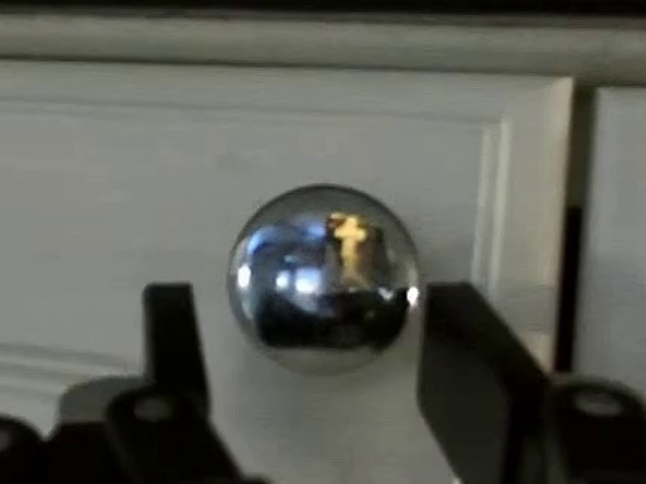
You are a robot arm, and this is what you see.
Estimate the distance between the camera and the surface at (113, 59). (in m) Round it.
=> Roughly 0.22 m.
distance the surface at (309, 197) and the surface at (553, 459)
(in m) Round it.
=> Roughly 0.08 m.
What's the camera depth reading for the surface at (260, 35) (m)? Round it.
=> Roughly 0.21 m.
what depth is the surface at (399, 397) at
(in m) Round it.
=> Roughly 0.20 m.
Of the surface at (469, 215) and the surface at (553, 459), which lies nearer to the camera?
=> The surface at (553, 459).
